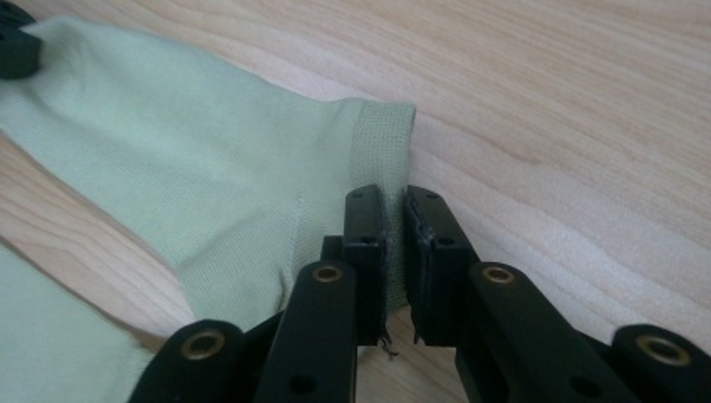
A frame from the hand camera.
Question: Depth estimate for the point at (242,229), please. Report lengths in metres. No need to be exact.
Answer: Roughly 0.11 m.

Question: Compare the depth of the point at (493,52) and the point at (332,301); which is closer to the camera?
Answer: The point at (332,301) is nearer the lens.

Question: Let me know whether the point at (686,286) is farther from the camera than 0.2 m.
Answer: No.

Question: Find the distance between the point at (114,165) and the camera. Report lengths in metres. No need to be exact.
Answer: Roughly 0.12 m from the viewpoint.

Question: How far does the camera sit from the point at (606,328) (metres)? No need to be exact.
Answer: Somewhere near 0.12 m.

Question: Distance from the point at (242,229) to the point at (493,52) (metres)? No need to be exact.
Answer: ~0.12 m

